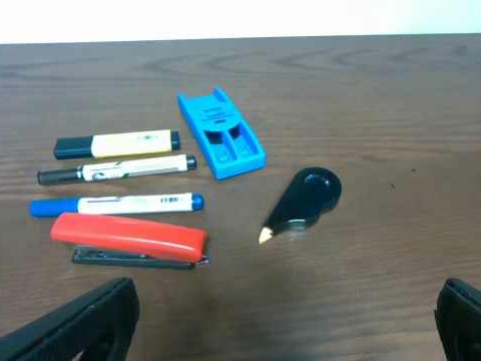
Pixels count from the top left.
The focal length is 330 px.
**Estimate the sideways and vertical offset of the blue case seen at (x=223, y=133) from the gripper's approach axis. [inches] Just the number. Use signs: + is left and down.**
+2.5, +1.2

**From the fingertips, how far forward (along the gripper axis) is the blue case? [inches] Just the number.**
9.8

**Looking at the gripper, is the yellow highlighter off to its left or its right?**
left

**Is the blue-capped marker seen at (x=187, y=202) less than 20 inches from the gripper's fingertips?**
yes

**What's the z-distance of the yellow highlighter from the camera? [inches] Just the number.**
12.6

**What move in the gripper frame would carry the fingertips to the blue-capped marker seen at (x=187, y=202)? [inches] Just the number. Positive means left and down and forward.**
+3.3, +2.6, +6.8

